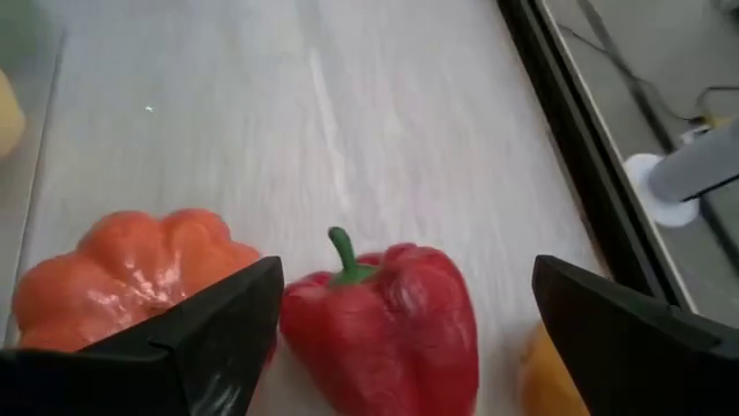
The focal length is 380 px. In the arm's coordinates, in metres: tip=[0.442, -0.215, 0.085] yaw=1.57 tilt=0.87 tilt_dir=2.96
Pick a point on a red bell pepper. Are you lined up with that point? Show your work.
Red bell pepper: at (387, 324)
Where the gripper would land if lowered straight down: (395, 288)
Error right in the image ≈ -0.002 m
Error up in the image ≈ -0.011 m
Image right, in the arm's axes = (cos(yaw), sin(yaw)) = (cos(1.57), sin(1.57)) = (0.001, 1.000)
Image up, in the arm's axes = (-sin(yaw), cos(yaw)) = (-1.000, 0.001)
Move = error right × image right + error up × image up = -0.002 × (0.001, 1.000) + (-0.011) × (-1.000, 0.001) = (0.011, -0.002) m
Goal = tip + move = (0.442, -0.215) + (0.011, -0.002) = (0.453, -0.217) m
Distance to move = √(0.011² + (-0.002)²) = 0.011 m
Lined up (within 0.02 m)? 0.011 < 0.02, so yes
